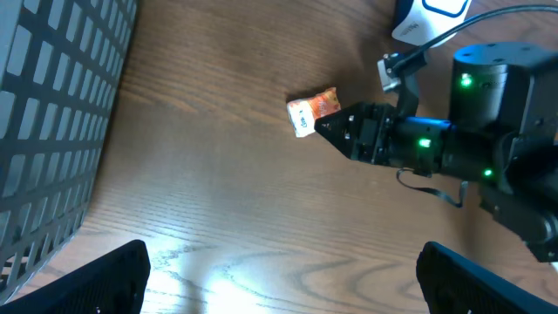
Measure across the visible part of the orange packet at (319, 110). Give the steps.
Physical size ≈ 7.2 cm
Endpoints: (291, 121), (339, 104)
Apparent size = √((339 − 291)² + (121 − 104)²) = 51 px
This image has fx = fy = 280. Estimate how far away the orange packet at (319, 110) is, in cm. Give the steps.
Depth = focal length × physical size / apparent size = 280 × 7.2 / 51 = 39.5 cm
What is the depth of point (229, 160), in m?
0.410
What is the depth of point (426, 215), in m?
0.483
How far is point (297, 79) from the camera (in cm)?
42.9
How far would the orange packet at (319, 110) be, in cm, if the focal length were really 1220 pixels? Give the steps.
Depth = focal length × physical size / apparent size = 1220 × 7.2 / 51 = 172.2 cm
